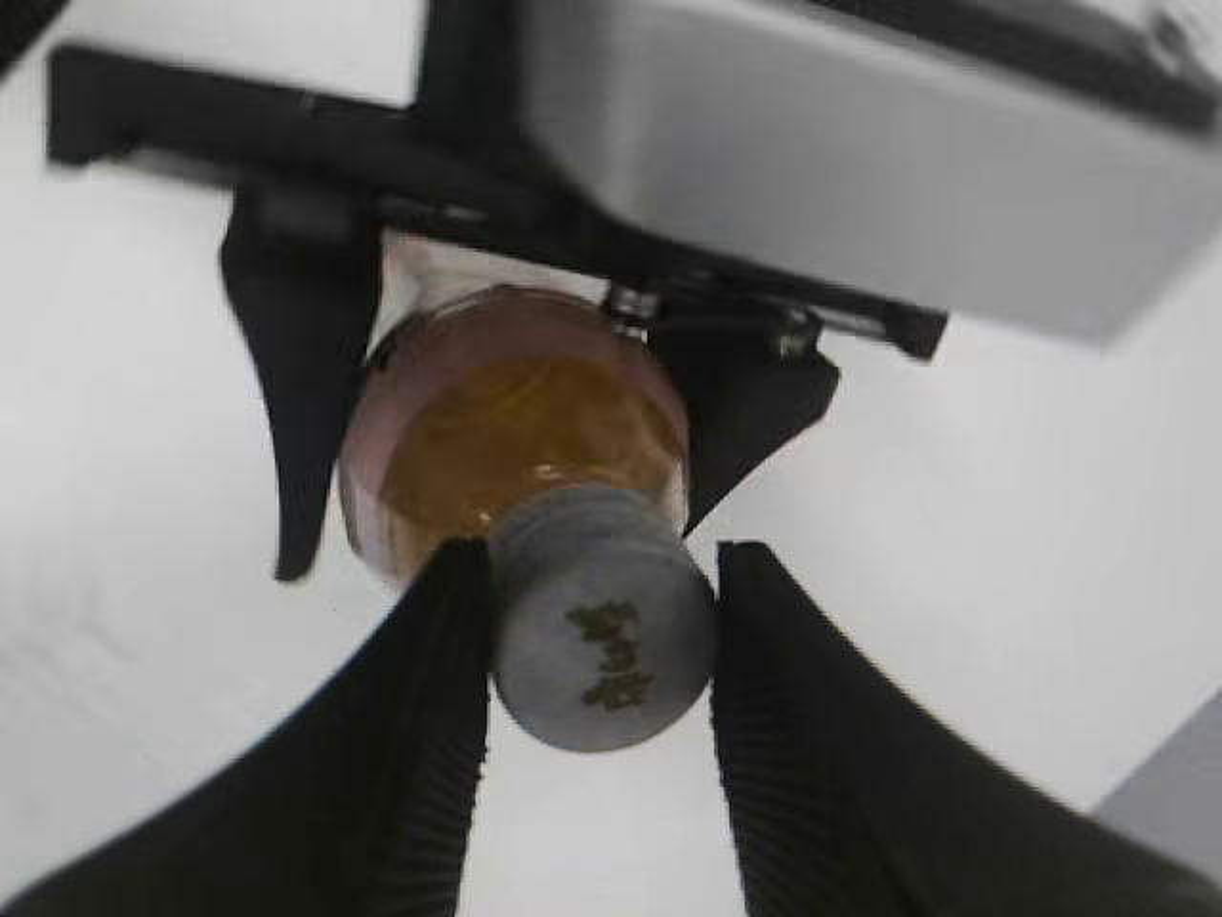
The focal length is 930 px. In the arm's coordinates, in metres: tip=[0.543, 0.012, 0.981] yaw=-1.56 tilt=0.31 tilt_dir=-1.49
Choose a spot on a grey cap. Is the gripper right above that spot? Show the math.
Grey cap: at (606, 646)
Going straight down, the gripper lands at: (606, 620)
Gap right in the picture ≈ -0.003 m
Gap up in the picture ≈ 0.004 m
Picture right, in the arm's axes = (cos(yaw), sin(yaw)) = (cos(-1.56), sin(-1.56)) = (0.011, -1.000)
Picture up, in the arm's axes = (-sin(yaw), cos(yaw)) = (1.000, 0.011)
Move = gap right × picture right + gap up × picture up = -0.003 × (0.011, -1.000) + 0.004 × (1.000, 0.011) = (0.004, 0.003) m
New position = tip + move = (0.543, 0.012) + (0.004, 0.003) = (0.547, 0.015) m
Distance to move = √(0.004² + 0.003²) = 0.005 m
Lined up (within 0.02 m)? 0.005 < 0.02, so yes
